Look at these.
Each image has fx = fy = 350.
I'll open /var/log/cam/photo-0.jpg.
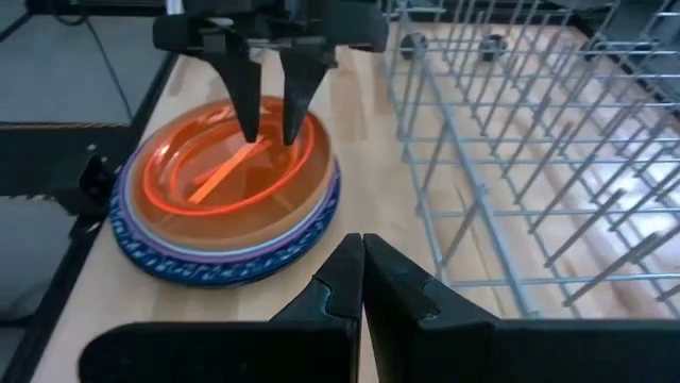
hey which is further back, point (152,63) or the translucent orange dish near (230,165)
Point (152,63)
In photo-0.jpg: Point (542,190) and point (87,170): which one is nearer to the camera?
Point (87,170)
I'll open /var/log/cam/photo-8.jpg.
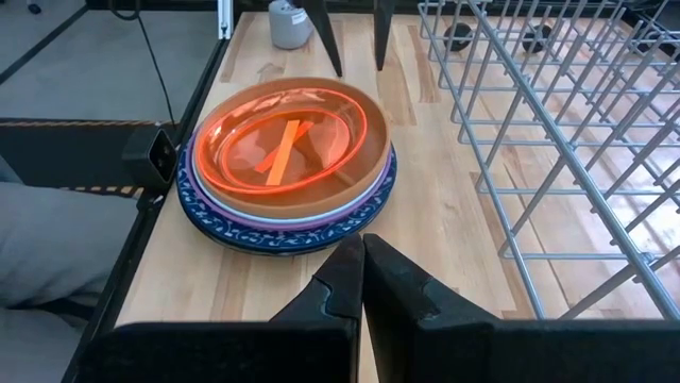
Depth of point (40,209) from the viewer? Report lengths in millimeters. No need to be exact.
427 mm
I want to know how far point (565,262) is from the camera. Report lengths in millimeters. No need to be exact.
311 mm
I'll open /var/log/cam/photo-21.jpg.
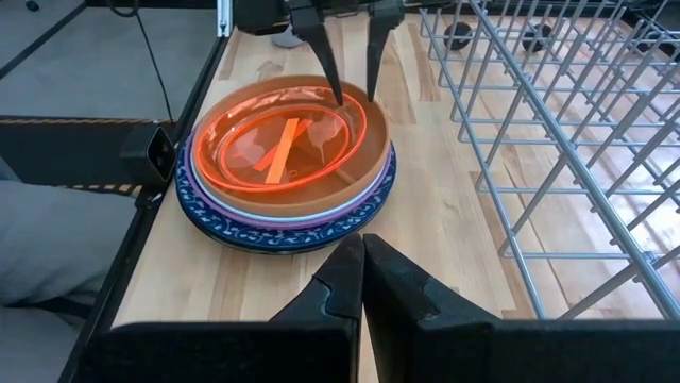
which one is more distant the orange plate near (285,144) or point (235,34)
Point (235,34)
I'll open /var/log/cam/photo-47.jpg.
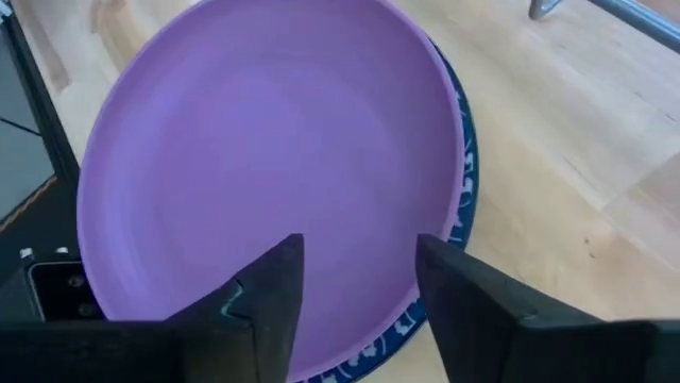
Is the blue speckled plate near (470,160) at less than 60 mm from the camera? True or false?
False
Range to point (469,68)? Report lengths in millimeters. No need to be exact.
185 mm
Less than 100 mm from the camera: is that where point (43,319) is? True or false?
False
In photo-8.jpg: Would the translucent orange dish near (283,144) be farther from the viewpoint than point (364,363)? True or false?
True
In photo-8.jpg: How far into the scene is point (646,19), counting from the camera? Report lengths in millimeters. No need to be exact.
600 mm
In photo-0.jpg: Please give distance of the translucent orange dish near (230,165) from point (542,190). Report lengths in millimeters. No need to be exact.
339 mm
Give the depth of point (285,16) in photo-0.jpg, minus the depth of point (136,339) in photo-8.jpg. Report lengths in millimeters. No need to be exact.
217 mm
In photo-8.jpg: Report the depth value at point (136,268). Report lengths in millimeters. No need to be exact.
296 mm
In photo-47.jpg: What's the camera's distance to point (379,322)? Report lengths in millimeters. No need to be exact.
129 mm
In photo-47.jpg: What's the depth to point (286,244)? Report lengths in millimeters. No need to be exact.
96 mm
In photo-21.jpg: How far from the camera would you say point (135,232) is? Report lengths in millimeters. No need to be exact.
317 mm
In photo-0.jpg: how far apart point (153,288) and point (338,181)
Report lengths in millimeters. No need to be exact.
188 mm
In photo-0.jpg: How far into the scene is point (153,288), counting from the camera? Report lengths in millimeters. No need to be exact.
294 mm
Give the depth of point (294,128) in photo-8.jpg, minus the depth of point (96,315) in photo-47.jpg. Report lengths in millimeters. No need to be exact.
164 mm
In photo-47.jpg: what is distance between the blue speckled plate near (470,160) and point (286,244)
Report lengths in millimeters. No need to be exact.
83 mm
